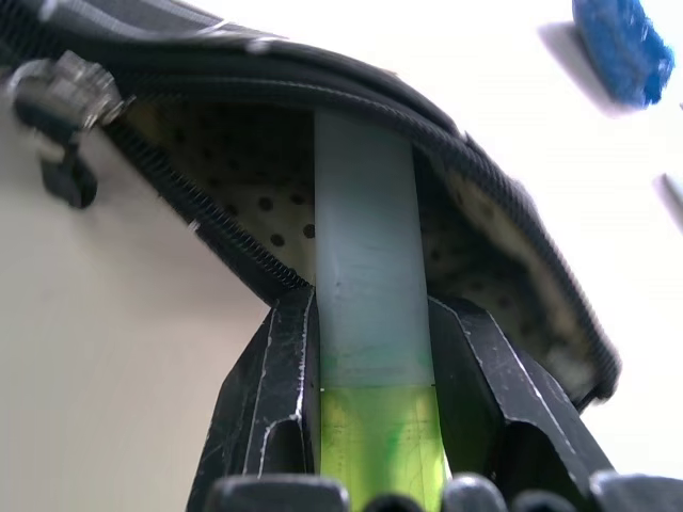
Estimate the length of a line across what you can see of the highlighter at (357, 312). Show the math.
Actual size ≈ 2.2 cm
Opposite edges: (320, 313), (427, 311)
Apparent size = sqrt((427 - 320)^2 + (313 - 311)^2) = 107 px
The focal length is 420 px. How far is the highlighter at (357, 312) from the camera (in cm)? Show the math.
Distance from the camera = focal length * actual size / apparent size = 420 * 2.2 / 107 = 8.6 cm
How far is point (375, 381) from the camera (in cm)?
8.1
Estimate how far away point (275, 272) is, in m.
0.096
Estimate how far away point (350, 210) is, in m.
0.092
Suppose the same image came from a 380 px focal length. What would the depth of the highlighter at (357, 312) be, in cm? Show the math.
Distance from the camera = focal length * actual size / apparent size = 380 * 2.2 / 107 = 7.8 cm
